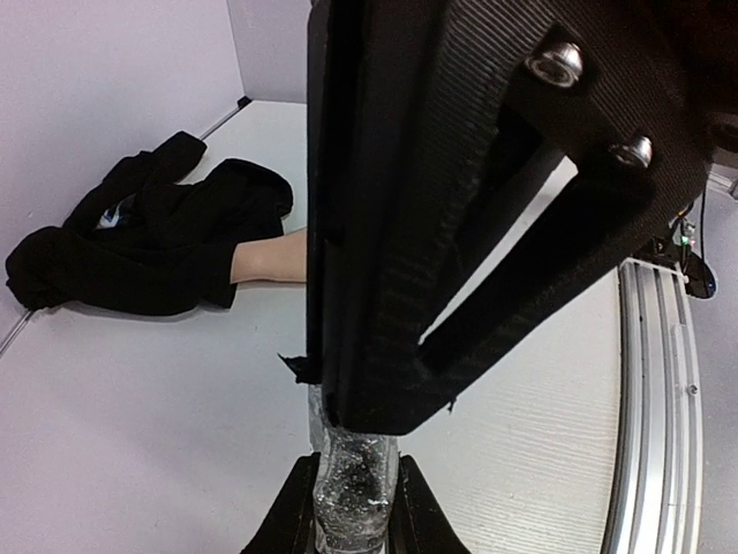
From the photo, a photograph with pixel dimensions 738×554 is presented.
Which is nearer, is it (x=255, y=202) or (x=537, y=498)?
(x=537, y=498)

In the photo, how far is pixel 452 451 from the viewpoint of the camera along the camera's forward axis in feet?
0.972

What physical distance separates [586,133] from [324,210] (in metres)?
0.045

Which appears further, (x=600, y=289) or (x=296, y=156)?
(x=296, y=156)

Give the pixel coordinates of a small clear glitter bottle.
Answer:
(349, 508)

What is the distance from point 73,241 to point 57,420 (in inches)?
8.52

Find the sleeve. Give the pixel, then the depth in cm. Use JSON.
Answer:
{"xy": [150, 231], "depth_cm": 43.6}

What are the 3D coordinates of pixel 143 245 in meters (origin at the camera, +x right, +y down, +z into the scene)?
(-0.260, -0.029, 0.426)

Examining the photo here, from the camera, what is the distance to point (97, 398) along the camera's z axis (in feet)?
1.105

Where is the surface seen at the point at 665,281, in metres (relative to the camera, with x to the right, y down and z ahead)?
(0.375, 0.014, 0.379)

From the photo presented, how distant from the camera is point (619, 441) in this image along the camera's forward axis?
0.278 metres

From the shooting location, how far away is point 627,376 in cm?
31.5

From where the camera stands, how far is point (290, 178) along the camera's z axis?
0.561 m

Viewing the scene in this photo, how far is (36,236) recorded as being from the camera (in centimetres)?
37.4

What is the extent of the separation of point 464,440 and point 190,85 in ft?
2.397

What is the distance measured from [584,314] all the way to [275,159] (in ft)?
1.619

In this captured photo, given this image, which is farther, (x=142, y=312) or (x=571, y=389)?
(x=142, y=312)

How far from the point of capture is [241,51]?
2.397 ft

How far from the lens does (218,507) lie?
0.272m
